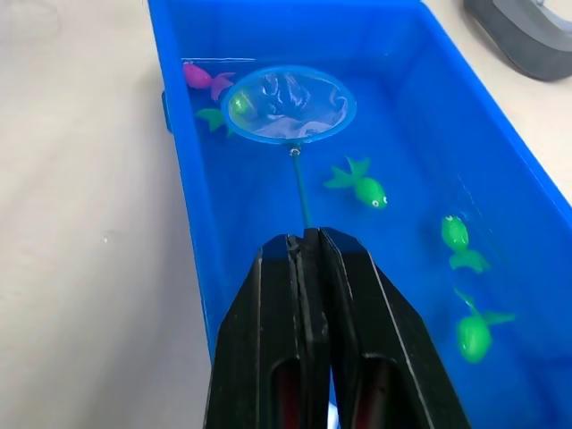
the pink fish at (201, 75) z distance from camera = 230 millimetres
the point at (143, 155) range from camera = 219 millimetres
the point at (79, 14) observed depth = 274 millimetres
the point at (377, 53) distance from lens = 261 millimetres
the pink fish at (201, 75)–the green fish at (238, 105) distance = 56 millimetres
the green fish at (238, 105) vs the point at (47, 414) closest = the point at (47, 414)
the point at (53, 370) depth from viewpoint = 156 millimetres
